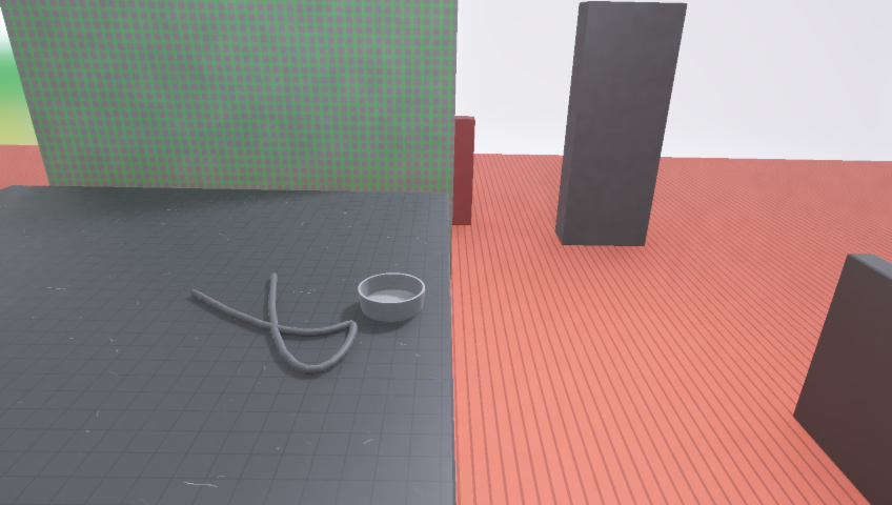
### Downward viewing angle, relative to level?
About 23°.

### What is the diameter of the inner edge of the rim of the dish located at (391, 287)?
About 6.0 centimeters.

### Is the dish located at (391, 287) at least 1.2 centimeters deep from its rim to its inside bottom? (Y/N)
Y.

